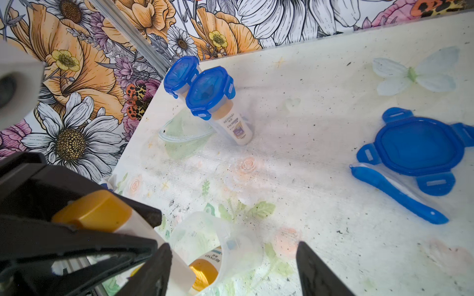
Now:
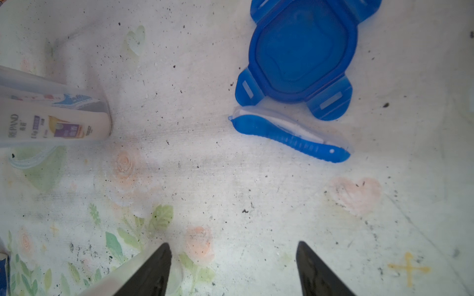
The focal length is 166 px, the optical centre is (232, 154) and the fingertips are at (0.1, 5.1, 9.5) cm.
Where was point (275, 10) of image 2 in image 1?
[402, 121]
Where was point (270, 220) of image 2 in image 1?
[361, 247]
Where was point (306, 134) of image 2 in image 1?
[412, 195]
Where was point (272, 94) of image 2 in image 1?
[388, 163]
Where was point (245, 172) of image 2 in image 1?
[348, 204]
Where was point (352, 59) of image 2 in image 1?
[457, 164]
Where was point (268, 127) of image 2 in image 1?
[381, 181]
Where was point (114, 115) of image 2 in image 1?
[255, 135]
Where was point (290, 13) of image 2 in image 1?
[413, 126]
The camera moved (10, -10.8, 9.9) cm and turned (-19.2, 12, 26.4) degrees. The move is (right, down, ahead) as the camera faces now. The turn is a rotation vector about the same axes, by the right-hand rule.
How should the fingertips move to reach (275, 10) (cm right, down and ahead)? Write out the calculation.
Same point in image 1: (402, 121)
Lens distortion: small
Corrected for the turn = (402, 121) rotated by (19.2, -12, -26.4) degrees = (325, -1)
Parallax in x = 325 - 275 = 50 px
Pixels from centre = 325 - 232 = 93 px
Depth = (focal length * move right - pixels from centre * move ahead) / parallax = (166 * 10 - 93 * 9.9) / 50 = (1660 - 920.7) / 50 = 739.3 / 50 = 14.8 cm
Right of the camera: about 3.8 cm
Down from the camera: about -12.0 cm
Offset = (right, down, depth) - fingertips = (3.8, -12.0, 14.8) - (0.1, 5.1, 9.5) = (3.7, -17.1, 5.3) cm
If I closed now, would that point be between the fingertips? no
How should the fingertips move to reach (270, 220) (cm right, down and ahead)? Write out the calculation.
Same point in image 1: (361, 247)
Lens distortion: small
Corrected for the turn = (361, 247) rotated by (19.2, -12, -26.4) degrees = (318, 132)
Parallax in y = 132 - 220 = -88 px
Pixels from centre = 132 - 154 = -22 px
Depth = (focal length * move down - pixels from centre * move ahead) / parallax = (166 * (-10.8) - (-22) * 9.9) / (-88) = (-1792.8 - (-217.8)) / (-88) = -1575 / (-88) = 17.9 cm
Right of the camera: about 4.1 cm
Down from the camera: about 6.6 cm
Offset = (right, down, depth) - fingertips = (4.1, 6.6, 17.9) - (0.1, 5.1, 9.5) = (4.0, 1.5, 8.4) cm
If I closed now, would that point be between the fingertips? no
